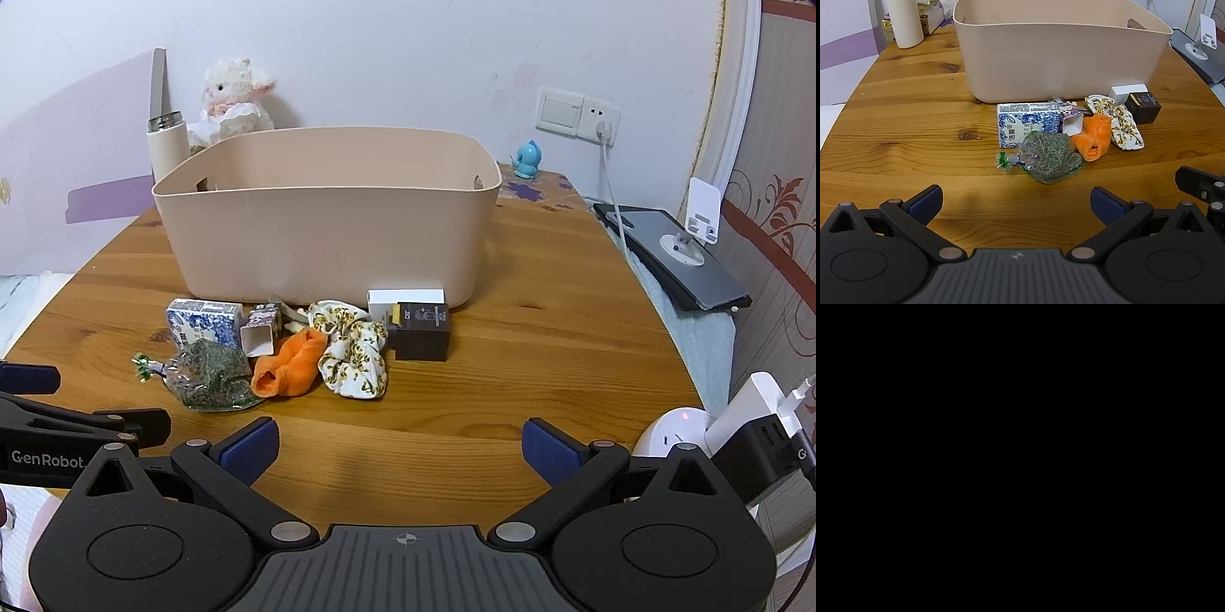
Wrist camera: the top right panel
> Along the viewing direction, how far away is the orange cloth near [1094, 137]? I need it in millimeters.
The camera is 236 mm from the orange cloth near [1094, 137].
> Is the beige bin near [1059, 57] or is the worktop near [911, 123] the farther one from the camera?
Farther: the worktop
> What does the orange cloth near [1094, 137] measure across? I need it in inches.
Probably around 1.5 in.
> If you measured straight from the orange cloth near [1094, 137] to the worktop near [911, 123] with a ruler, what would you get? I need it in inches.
Close to 9.0 in.
